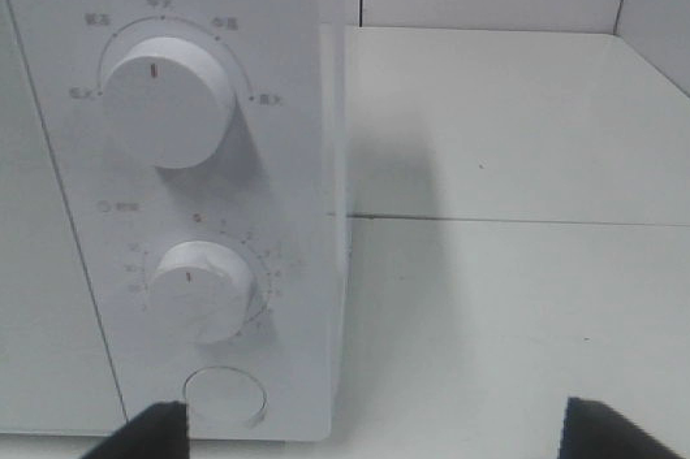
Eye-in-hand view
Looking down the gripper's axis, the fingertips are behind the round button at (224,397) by 6in.
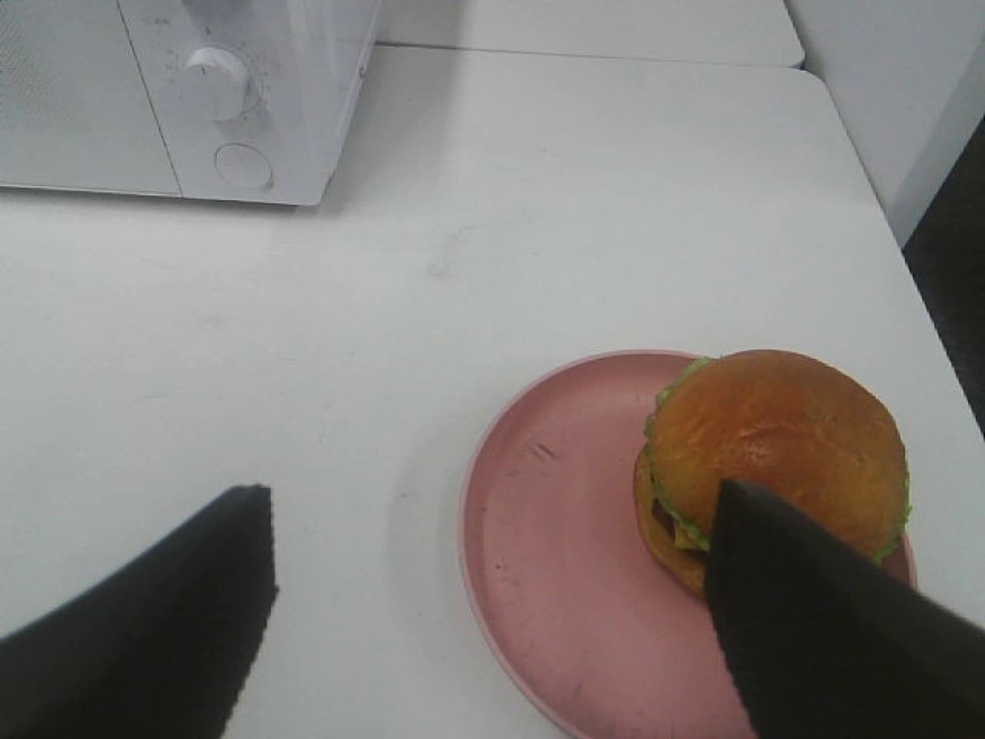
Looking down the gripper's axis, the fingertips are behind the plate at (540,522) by 9in.
